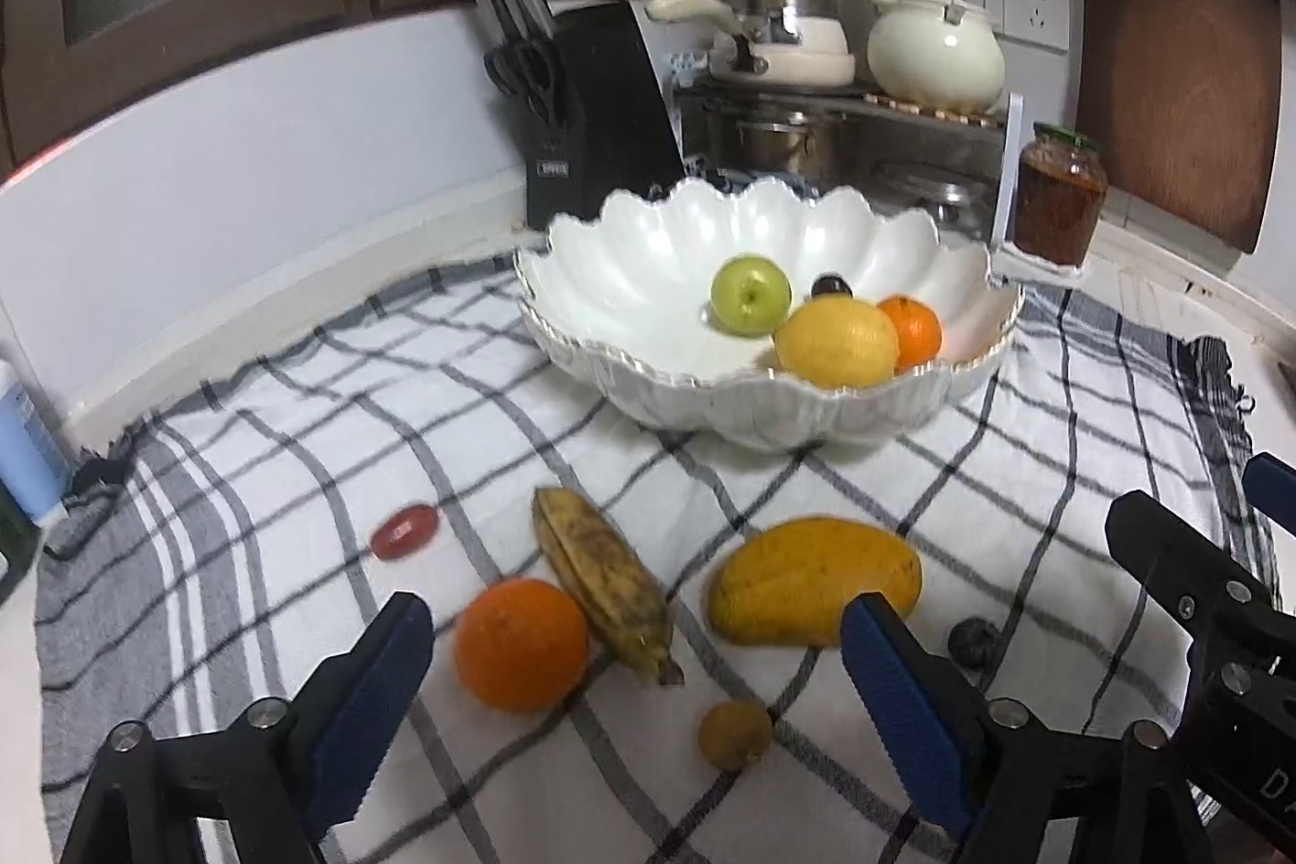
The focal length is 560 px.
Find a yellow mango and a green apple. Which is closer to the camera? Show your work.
Yellow mango: at (782, 588), depth ≈ 17.6 cm
Green apple: at (751, 291), depth ≈ 31.1 cm
Compare the depths: 17.6 < 31.1
Answer: yellow mango
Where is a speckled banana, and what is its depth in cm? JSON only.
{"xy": [594, 564], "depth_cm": 19.4}
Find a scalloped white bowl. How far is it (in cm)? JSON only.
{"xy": [614, 303], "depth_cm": 36.1}
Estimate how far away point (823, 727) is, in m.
0.163
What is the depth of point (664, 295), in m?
0.379
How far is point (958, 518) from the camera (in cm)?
22.4
